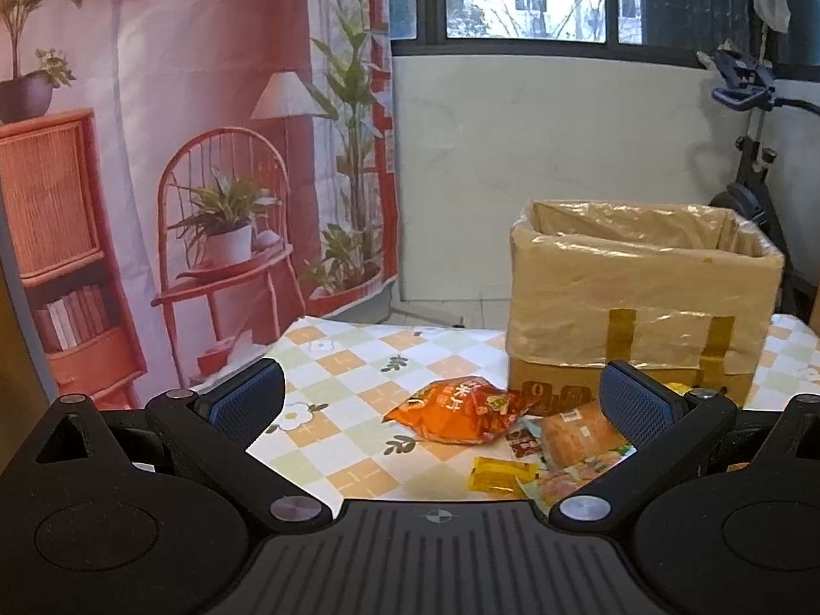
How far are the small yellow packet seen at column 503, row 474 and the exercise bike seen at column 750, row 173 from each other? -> approx 151.5 cm
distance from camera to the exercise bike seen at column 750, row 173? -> It's 144.5 cm away.
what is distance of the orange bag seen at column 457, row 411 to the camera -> Close to 42.5 cm.
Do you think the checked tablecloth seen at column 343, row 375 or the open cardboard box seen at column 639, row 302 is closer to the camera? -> I'd say the open cardboard box.
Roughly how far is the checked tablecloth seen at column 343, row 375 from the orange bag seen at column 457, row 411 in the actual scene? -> Around 24.0 cm.
